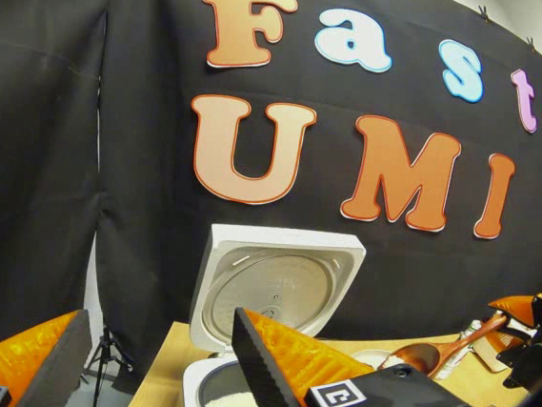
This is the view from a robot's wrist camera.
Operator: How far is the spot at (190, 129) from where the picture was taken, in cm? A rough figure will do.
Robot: approx. 80 cm
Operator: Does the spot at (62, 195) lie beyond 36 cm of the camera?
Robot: yes
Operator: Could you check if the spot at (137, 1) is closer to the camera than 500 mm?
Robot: no
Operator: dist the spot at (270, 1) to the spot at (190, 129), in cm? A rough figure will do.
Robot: approx. 51 cm
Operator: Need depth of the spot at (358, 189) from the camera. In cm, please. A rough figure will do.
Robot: approx. 81 cm
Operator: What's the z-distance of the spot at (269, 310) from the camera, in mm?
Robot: approx. 452 mm
